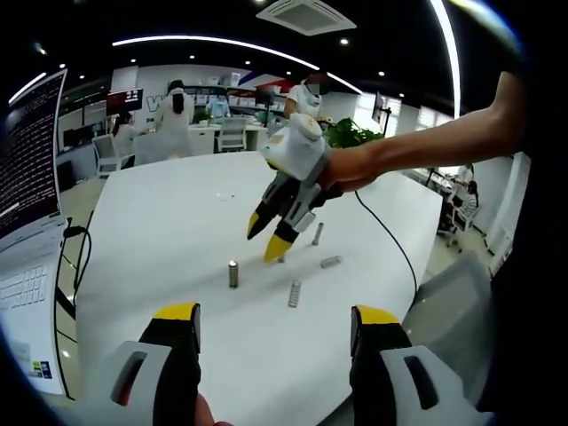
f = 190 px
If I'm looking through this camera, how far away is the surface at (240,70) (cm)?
449.4 cm
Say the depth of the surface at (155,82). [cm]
335.3 cm
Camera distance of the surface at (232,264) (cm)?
27.8 cm
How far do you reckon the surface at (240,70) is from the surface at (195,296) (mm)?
6619 mm
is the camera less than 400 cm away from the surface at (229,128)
yes
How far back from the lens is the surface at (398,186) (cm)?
111.6 cm
